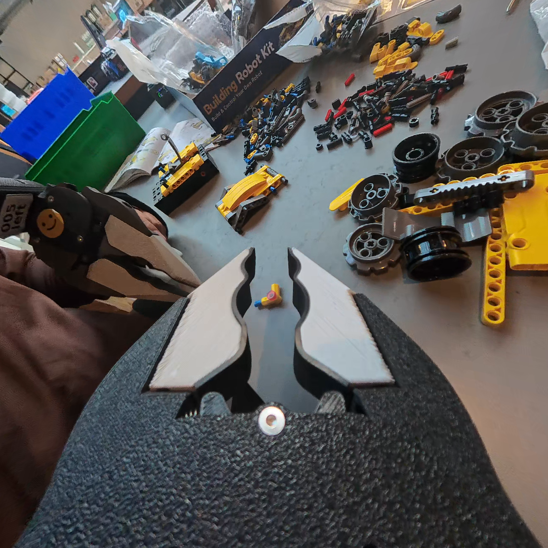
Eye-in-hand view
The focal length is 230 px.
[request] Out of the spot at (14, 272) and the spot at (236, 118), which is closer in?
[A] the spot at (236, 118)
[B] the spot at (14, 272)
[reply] B
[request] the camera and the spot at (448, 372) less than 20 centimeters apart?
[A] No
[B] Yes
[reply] B
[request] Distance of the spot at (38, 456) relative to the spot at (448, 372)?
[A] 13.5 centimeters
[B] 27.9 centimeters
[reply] B
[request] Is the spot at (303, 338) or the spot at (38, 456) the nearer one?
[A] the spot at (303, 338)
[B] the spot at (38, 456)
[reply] A
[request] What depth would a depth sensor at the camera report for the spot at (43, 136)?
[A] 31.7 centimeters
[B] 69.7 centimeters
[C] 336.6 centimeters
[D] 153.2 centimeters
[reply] B
